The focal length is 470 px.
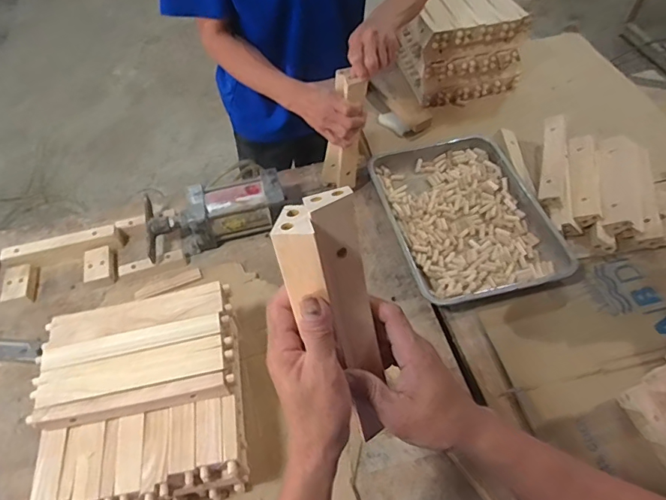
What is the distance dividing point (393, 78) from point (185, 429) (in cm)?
109.6

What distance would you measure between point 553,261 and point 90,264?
886mm

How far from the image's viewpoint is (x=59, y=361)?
0.64 meters

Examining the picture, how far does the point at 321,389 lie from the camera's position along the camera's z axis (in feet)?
1.22

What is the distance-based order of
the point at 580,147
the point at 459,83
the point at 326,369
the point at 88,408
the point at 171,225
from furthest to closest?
1. the point at 459,83
2. the point at 580,147
3. the point at 171,225
4. the point at 88,408
5. the point at 326,369

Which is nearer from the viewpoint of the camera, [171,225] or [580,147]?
[171,225]

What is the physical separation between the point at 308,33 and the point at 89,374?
0.75 m

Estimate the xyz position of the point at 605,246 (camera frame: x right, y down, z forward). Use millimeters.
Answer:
(517, -7, 925)

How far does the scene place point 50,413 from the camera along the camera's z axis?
1.977 feet

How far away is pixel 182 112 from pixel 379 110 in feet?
4.91

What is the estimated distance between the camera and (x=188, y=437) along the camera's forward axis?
61.9cm

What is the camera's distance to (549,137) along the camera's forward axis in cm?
104.5

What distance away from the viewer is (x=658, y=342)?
84.5 centimetres

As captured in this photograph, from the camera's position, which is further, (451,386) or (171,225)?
(171,225)

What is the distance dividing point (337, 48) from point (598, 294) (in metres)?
0.70

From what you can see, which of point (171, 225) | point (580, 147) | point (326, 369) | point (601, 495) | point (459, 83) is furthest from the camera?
point (459, 83)

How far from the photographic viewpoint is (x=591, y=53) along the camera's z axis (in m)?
1.27

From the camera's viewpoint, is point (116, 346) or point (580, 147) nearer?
point (116, 346)

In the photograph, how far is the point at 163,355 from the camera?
2.119 feet

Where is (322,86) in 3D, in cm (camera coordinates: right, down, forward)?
(-2.0, -29.7, 85.5)

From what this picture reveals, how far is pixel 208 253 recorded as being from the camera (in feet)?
3.10

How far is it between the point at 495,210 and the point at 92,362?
2.559 ft

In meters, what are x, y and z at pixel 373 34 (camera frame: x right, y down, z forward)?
(0.066, -0.358, 0.783)
